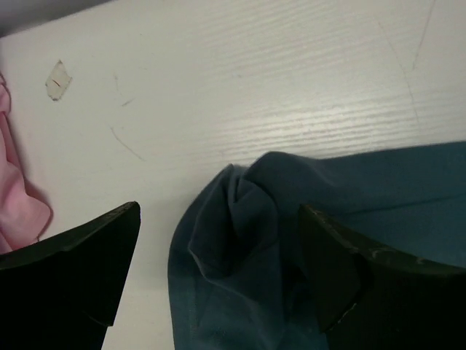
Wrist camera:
Prompt: Going 8cm along the direction the fingers point: short of the pink t-shirt near (25, 216) still?
Response: No.

Prompt: Is the pink t-shirt near (25, 216) leftward or rightward of the gripper? Tell me briefly.
Response: My answer: left.

